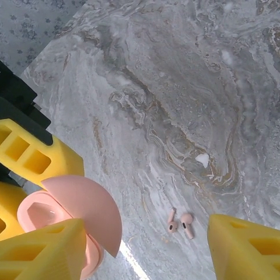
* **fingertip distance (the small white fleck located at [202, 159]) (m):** 0.258
